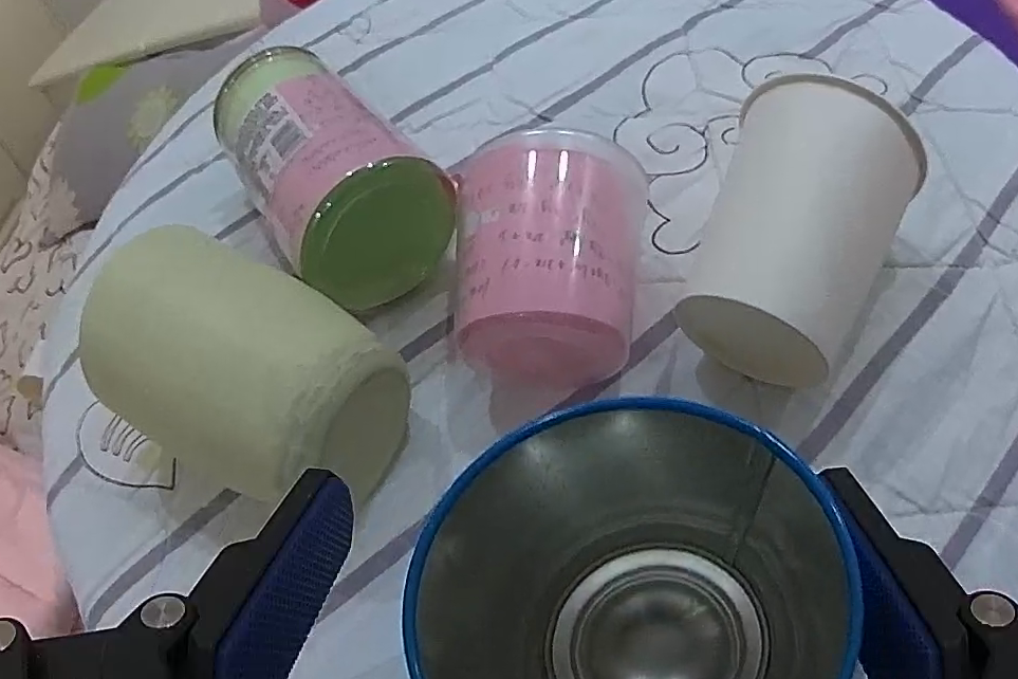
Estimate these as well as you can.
Question: Measure the straight-line distance from the white paper cup at pixel column 825, row 175 to the pink cup at pixel column 548, row 203. In inches, please. A rough figure will do. Digits only.
Answer: 3

Question: How long is the pink cup at pixel column 548, row 203 please (inches)? A rough figure will do. Digits only.
Answer: 3

Question: How wide is the pink cup at pixel column 548, row 203 from the gripper's point of view (inches)? A rough figure will do. Digits only.
Answer: 2

